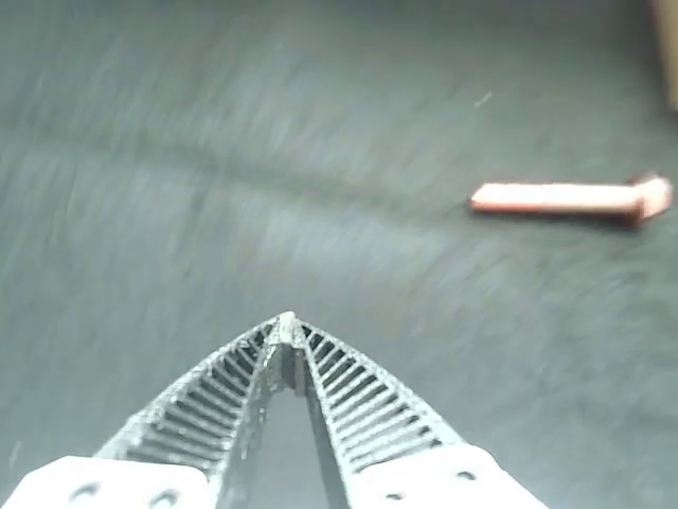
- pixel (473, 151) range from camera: 21.1 cm.
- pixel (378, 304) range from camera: 17.8 cm.
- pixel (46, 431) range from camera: 15.6 cm.
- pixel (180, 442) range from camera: 8.4 cm.
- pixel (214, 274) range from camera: 17.9 cm.
